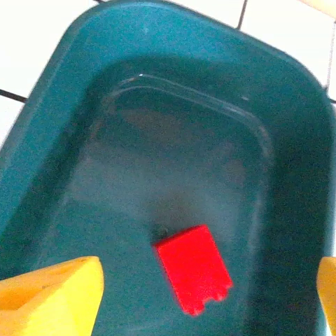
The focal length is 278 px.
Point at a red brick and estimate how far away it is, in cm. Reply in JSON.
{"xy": [193, 269], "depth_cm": 15.5}
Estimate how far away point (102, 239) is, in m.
0.175
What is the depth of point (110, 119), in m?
0.193
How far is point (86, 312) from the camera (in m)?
0.083
